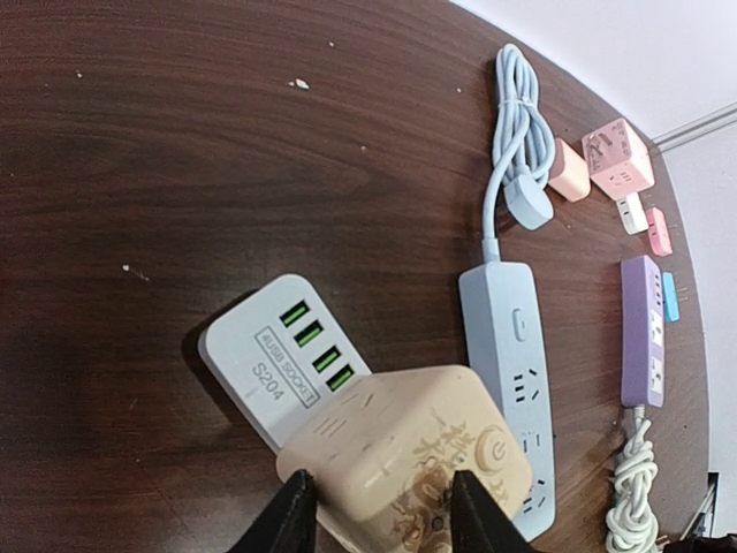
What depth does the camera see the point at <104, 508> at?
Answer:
around 114 millimeters
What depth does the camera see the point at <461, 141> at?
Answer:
around 264 millimeters
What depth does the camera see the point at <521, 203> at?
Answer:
around 233 millimeters
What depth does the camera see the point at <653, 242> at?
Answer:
around 437 millimeters
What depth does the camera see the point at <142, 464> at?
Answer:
around 128 millimeters
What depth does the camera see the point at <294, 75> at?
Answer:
around 203 millimeters
